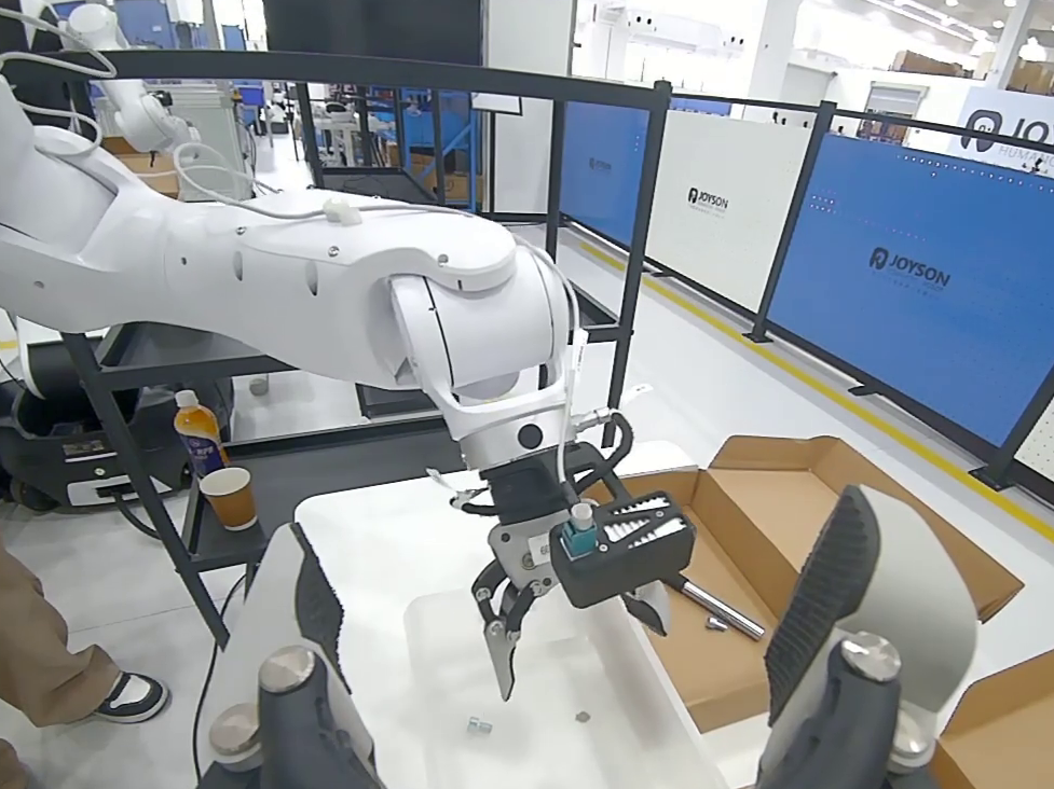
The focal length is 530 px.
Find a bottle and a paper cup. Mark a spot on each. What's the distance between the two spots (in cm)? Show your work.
Bottle: pixel (195, 421), depth ~ 79.0 cm
Paper cup: pixel (223, 488), depth ~ 77.3 cm
Difference across the image ~ 11.9 cm
Depth difference = 79.0 - 77.3 = 1.7 cm
Total distance = sqrt(difference across the image**2 + depth difference**2) = sqrt(11.9**2 + 1.7**2) = 12.0 cm
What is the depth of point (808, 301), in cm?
232.0
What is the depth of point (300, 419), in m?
1.621
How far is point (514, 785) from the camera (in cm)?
42.2
